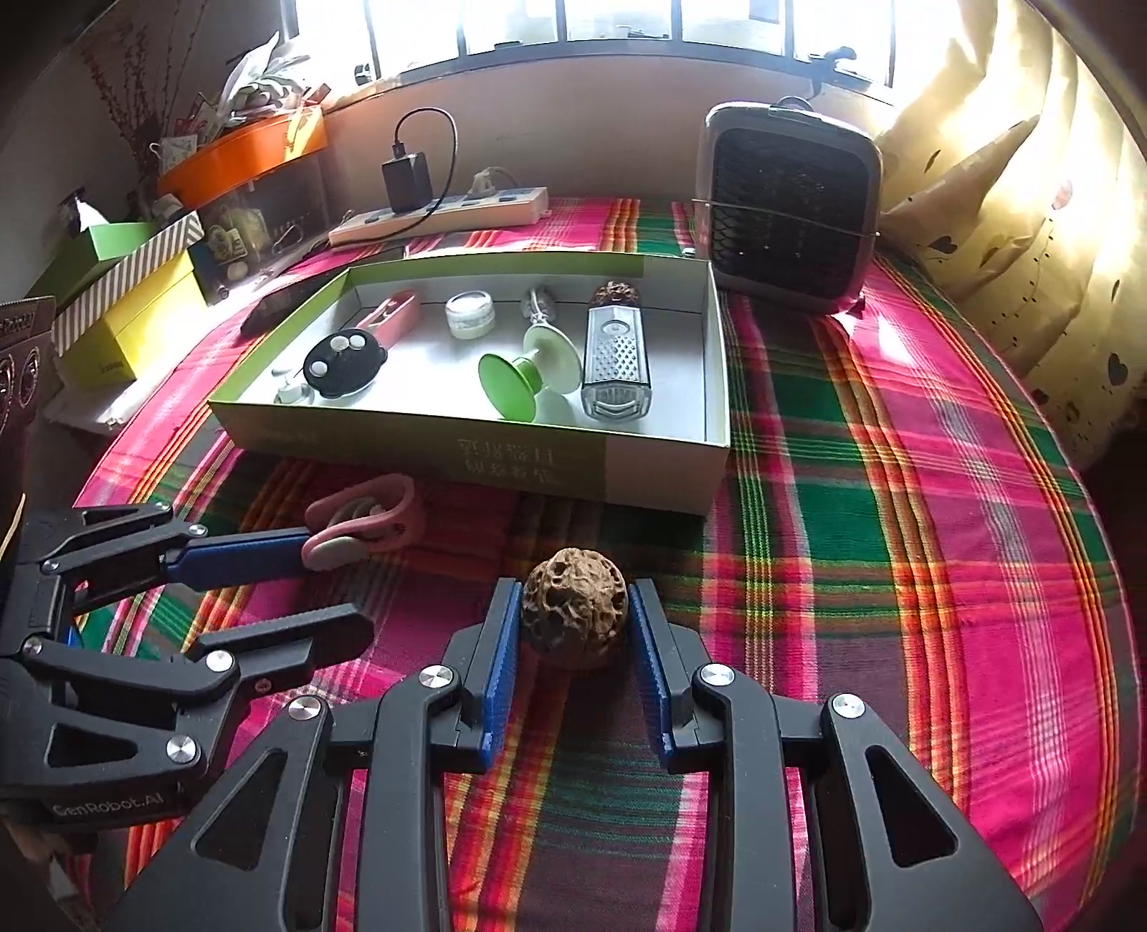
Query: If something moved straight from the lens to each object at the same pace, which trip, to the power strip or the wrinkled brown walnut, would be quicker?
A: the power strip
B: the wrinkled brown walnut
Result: B
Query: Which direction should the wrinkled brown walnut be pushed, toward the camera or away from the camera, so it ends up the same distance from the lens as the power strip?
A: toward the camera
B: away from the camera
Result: B
